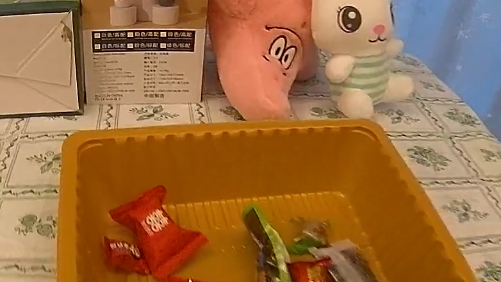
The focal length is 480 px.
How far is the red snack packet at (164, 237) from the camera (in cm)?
36.6
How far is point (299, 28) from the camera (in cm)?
51.1
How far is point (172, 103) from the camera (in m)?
0.535
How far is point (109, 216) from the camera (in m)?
0.383
